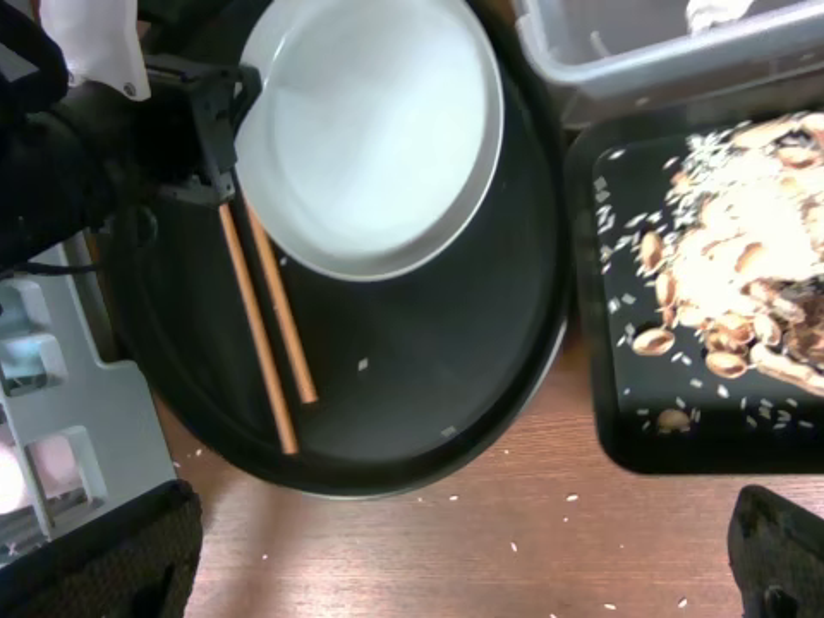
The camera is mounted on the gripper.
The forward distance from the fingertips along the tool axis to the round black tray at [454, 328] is 25 centimetres.
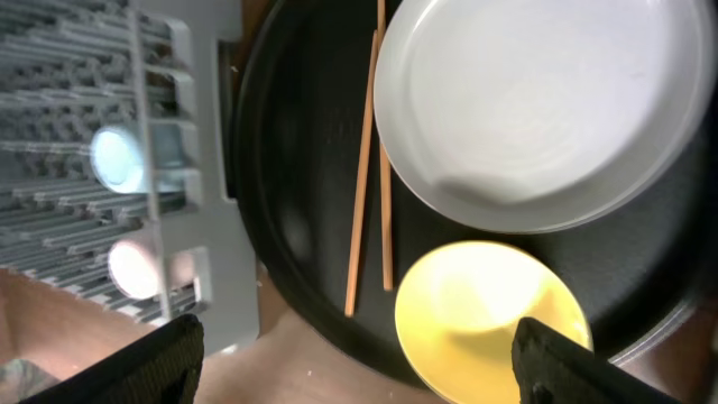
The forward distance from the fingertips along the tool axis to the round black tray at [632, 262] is 12 centimetres.
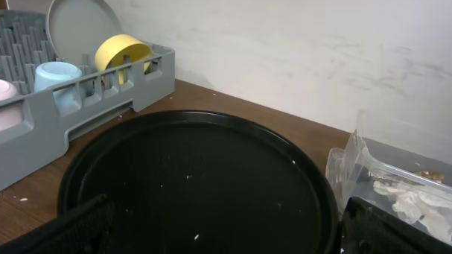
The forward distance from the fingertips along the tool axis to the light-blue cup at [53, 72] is 27 centimetres.
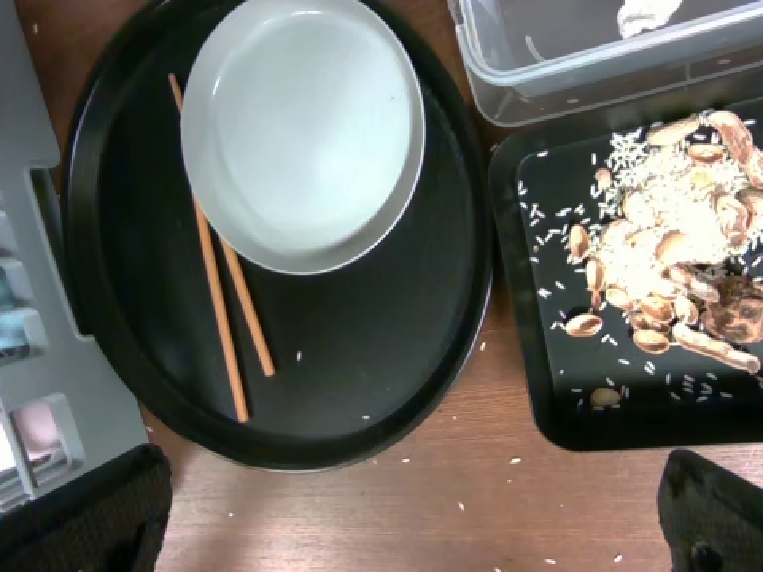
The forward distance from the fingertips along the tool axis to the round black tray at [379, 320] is 25 centimetres.
